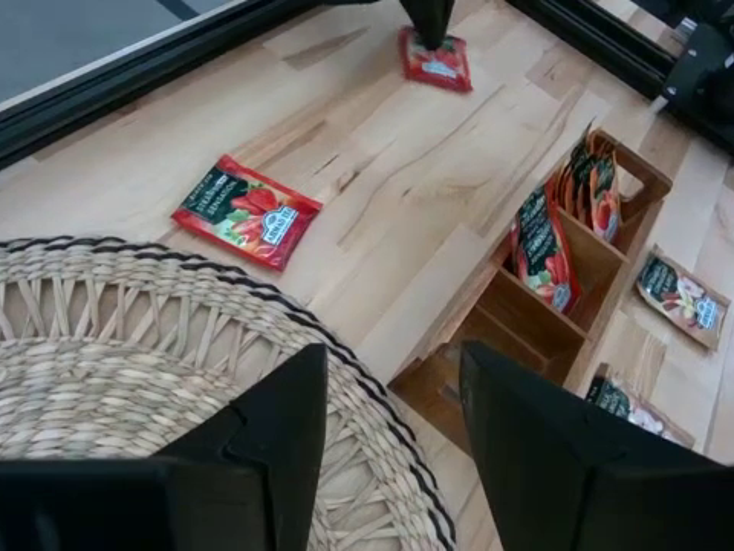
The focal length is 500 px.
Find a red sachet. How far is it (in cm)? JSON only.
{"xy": [242, 208], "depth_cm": 31.4}
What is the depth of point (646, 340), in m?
0.36
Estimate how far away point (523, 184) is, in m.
0.41
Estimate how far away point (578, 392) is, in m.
0.32
